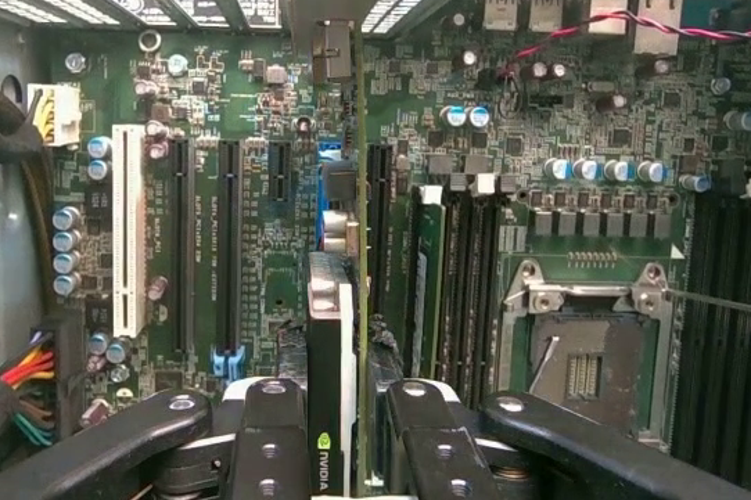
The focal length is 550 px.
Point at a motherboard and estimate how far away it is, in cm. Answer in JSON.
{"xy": [536, 180], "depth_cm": 23.2}
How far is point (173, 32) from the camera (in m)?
0.222
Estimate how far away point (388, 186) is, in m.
0.226
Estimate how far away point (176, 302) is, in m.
0.231
